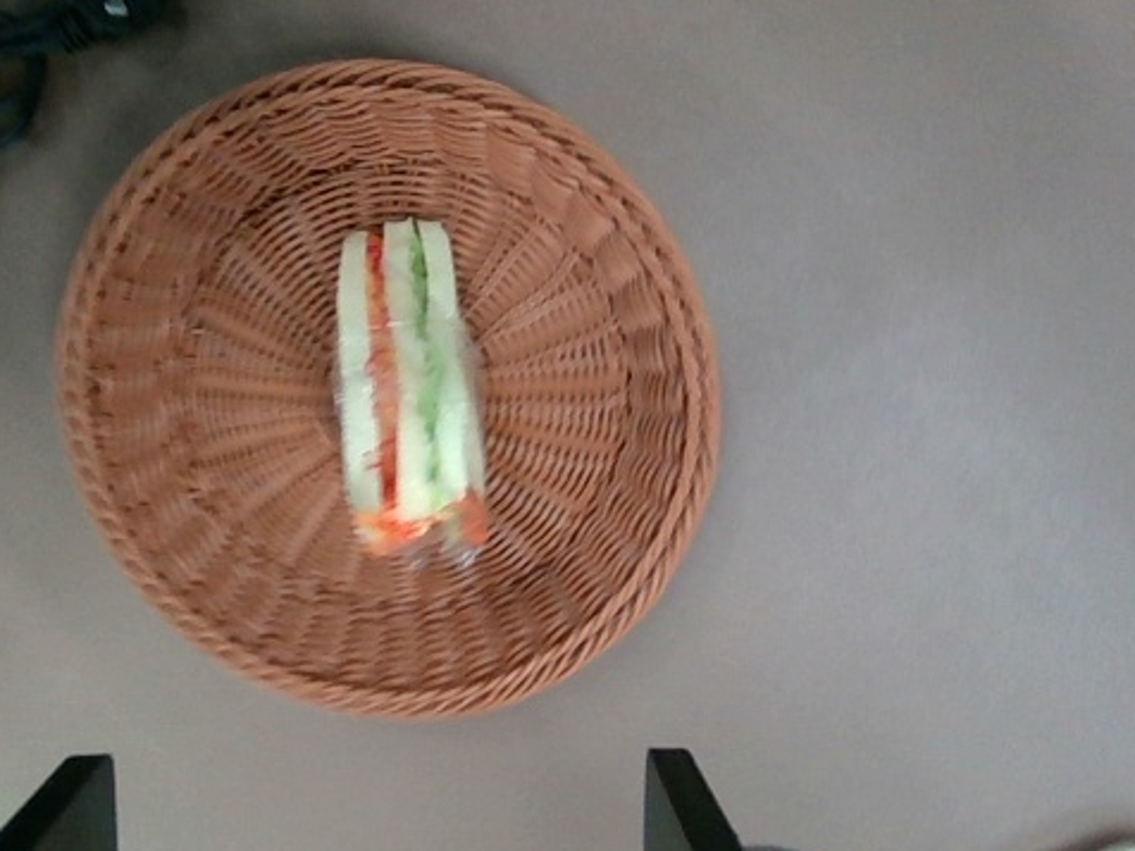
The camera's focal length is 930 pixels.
The width across the basket works out to 28.9 centimetres.
Looking through the camera, the sandwich is about 34.9 centimetres away.
Judging by eye, the basket is 45.5 centimetres from the camera.
